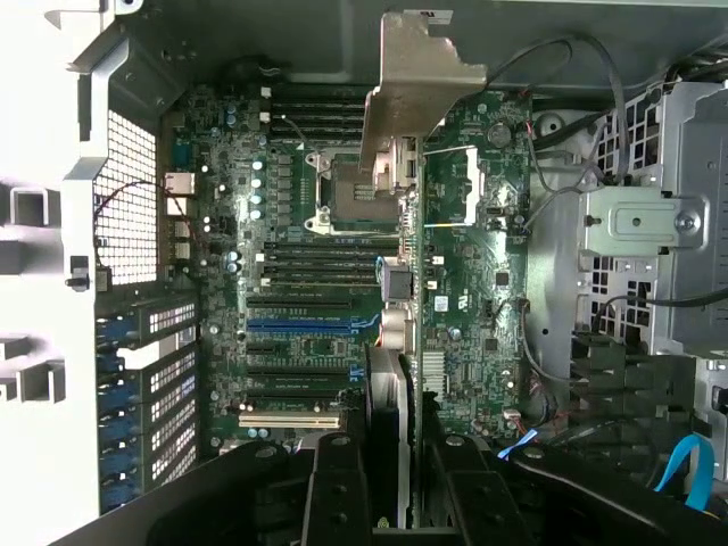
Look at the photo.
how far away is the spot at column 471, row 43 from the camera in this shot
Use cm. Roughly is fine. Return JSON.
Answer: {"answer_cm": 31}
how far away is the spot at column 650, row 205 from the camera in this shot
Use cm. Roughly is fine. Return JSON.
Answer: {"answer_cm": 31}
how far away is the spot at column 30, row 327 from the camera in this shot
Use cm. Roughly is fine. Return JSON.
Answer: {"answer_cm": 40}
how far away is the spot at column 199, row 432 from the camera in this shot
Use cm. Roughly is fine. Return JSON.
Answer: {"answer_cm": 39}
